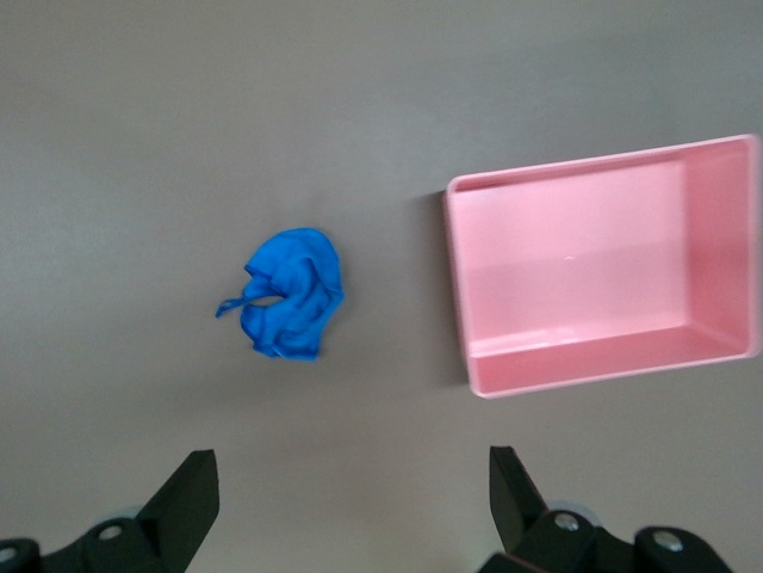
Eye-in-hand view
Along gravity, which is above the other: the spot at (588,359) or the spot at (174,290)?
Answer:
The one that's higher is the spot at (588,359).
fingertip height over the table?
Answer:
The tool tip's height over the table is 42.8 cm.
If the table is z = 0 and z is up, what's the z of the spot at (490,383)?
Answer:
Measured up from the table, the spot at (490,383) is at 7.0 cm.
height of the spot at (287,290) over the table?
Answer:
Relative to the table, the height of the spot at (287,290) is 2.8 cm.
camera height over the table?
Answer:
The lens's height over the table is 57.9 cm.
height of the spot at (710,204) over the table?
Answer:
The spot at (710,204) is 3.9 cm above the table.
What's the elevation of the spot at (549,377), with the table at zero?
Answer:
The spot at (549,377) is 7.8 cm above the table.
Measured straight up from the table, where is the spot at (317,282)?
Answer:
Measured up from the table, the spot at (317,282) is at 2.6 cm.
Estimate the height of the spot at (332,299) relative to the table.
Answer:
The spot at (332,299) is 2.3 cm above the table.
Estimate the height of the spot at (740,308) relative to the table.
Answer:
Measured up from the table, the spot at (740,308) is at 7.0 cm.
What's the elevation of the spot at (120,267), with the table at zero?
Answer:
The spot at (120,267) is 0.0 cm above the table.
